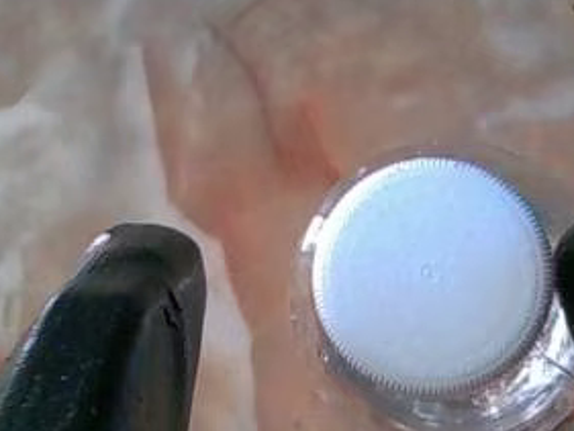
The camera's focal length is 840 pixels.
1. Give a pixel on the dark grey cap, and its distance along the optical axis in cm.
No dark grey cap in view.
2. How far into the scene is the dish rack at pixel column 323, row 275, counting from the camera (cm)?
Dish rack not found.
